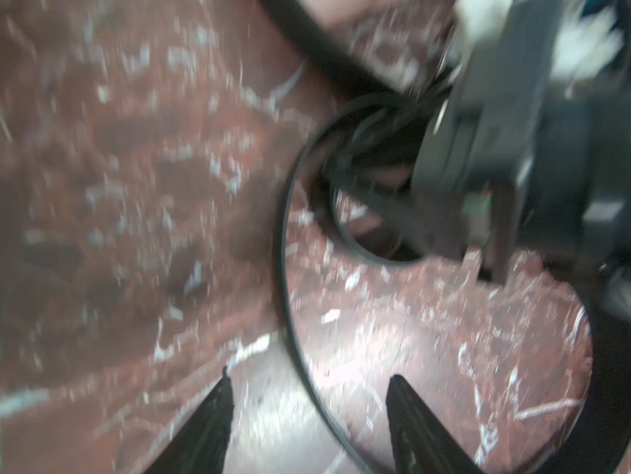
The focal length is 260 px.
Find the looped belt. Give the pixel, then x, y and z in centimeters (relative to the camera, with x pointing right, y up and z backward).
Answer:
(616, 389), at (29.2, -13.8, -26.2)

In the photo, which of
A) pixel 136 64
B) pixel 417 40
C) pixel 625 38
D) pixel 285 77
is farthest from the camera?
pixel 417 40

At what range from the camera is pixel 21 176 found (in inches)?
5.35

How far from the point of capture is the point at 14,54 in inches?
5.39

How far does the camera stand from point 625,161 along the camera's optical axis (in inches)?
2.91

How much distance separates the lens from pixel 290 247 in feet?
0.59

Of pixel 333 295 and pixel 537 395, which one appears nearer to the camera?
pixel 333 295

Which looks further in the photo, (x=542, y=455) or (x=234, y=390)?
(x=542, y=455)

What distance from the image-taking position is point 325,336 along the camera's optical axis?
18.6cm

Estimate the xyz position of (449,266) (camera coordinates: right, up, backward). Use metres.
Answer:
(0.111, -0.023, -0.223)

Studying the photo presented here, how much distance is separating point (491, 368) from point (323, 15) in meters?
0.30

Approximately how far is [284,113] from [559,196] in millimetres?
155

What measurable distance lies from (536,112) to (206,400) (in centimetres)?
11.8

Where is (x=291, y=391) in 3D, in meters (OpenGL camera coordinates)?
(-0.016, -0.096, -0.176)

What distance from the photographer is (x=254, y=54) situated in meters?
0.18

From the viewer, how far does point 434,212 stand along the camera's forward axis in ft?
0.29

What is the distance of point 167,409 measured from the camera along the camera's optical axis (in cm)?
15.3

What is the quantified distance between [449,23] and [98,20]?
0.27m
